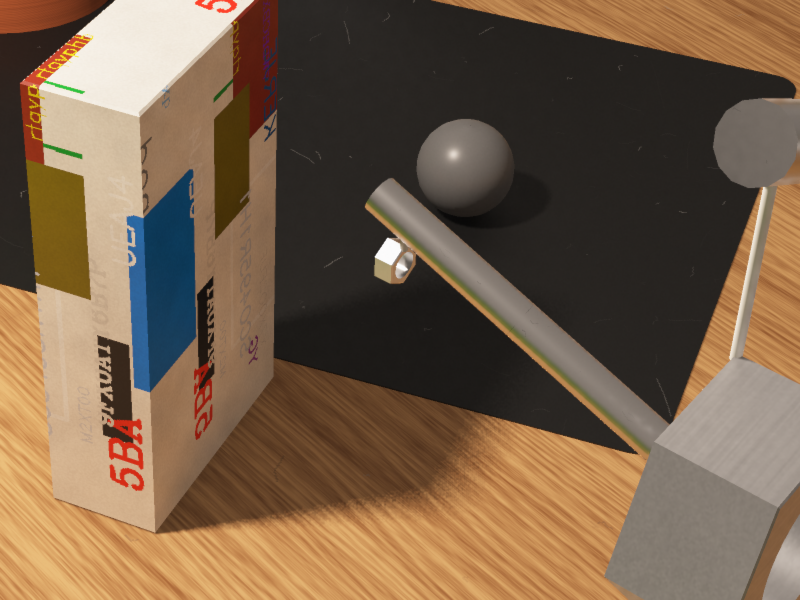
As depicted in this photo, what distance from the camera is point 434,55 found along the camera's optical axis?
0.90 meters

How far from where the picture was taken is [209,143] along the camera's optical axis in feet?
1.94

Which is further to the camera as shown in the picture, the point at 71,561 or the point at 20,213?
the point at 20,213

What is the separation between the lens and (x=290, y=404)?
0.69m

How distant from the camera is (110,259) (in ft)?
1.89

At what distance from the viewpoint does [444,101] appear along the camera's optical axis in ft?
2.83

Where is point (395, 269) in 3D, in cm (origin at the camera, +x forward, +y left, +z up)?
(45.1, 0.1, 0.7)

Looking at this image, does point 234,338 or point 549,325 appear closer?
point 549,325

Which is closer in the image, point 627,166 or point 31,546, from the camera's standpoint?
point 31,546

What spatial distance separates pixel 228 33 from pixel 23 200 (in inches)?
9.14

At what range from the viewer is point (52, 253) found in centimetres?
58.5

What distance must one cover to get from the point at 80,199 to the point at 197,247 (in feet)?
0.17

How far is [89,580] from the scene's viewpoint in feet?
2.04

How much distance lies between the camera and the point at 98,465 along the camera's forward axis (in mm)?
631

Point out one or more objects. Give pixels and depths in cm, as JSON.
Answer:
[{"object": "box", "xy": [153, 243], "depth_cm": 57.3}]

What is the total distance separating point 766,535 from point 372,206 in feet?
0.64

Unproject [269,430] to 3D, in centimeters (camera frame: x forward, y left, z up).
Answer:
(68.3, 4.6, -4.6)

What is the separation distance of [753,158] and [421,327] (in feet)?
1.58
